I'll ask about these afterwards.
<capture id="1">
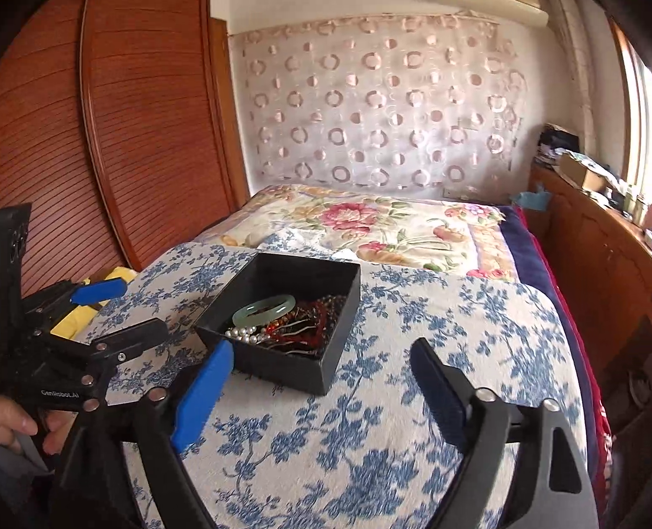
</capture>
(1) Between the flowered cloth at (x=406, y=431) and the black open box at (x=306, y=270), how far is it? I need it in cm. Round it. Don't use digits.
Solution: Twenty centimetres
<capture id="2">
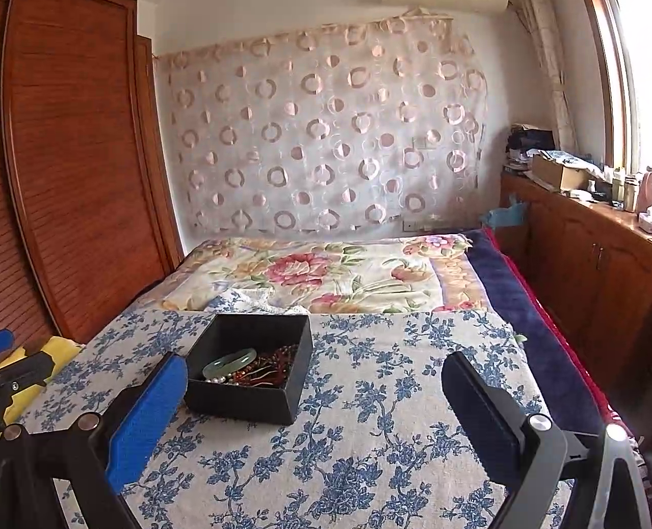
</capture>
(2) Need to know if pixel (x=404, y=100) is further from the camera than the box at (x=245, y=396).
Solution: Yes
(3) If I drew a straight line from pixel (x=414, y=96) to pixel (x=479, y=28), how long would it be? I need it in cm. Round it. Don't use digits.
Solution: Seventy-eight centimetres
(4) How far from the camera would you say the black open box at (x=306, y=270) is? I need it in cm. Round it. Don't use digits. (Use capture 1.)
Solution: Twenty-nine centimetres
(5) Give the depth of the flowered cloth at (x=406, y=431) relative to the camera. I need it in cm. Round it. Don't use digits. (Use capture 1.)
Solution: Seventeen centimetres
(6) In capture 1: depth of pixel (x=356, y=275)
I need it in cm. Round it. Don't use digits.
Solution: Twenty-five centimetres
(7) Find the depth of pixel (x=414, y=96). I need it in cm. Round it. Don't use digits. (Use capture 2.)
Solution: One hundred eighty-two centimetres
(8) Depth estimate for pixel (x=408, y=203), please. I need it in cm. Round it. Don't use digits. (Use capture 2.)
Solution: Two hundred fourteen centimetres
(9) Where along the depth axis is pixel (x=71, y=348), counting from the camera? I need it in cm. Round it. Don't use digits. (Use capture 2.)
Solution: Fifty-seven centimetres
